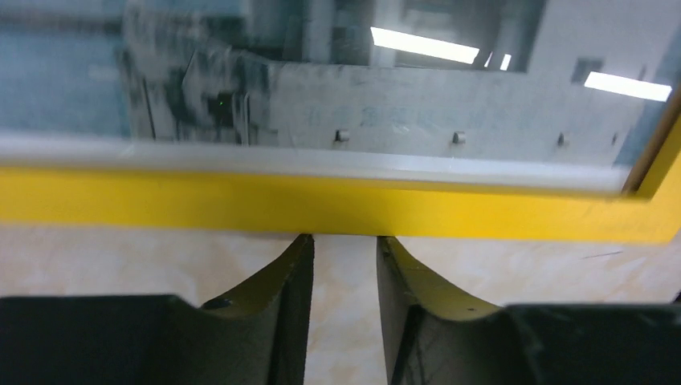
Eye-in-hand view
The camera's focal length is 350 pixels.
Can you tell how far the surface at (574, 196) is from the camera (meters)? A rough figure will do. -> around 0.14 m
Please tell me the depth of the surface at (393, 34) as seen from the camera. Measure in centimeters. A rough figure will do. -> around 11 cm
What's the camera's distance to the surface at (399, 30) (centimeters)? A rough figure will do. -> around 11 cm
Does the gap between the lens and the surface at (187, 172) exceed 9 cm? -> yes
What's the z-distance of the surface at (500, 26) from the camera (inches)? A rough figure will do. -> around 4 in
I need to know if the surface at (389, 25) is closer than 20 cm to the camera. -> yes
